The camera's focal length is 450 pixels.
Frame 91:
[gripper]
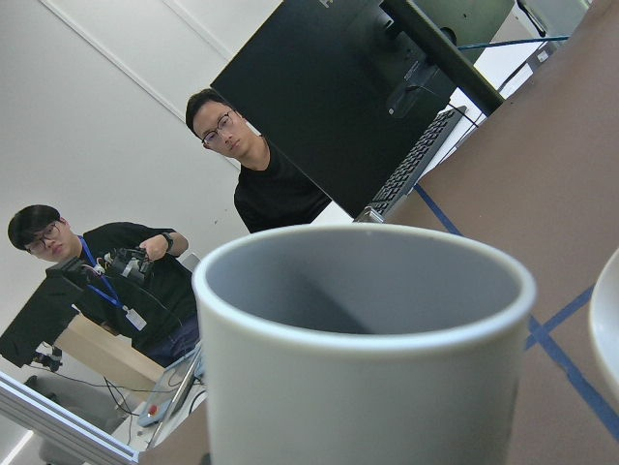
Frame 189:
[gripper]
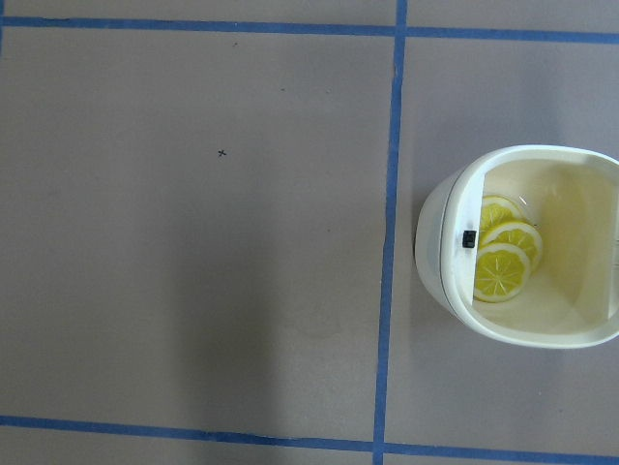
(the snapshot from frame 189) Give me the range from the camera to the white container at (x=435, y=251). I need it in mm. Approx. 316 millimetres
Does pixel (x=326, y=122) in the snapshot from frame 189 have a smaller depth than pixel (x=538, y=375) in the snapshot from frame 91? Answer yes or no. No
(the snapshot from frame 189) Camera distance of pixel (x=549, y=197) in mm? Approx. 409 millimetres
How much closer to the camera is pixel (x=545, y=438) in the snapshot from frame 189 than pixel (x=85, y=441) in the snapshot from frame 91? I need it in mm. 433 millimetres
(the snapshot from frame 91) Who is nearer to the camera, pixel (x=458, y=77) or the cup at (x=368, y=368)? The cup at (x=368, y=368)
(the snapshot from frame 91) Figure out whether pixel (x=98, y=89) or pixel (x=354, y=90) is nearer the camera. Pixel (x=354, y=90)
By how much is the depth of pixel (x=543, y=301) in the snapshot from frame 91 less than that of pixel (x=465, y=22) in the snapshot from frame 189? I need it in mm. 61 millimetres
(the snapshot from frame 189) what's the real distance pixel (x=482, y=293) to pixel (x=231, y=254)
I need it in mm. Approx. 241 millimetres
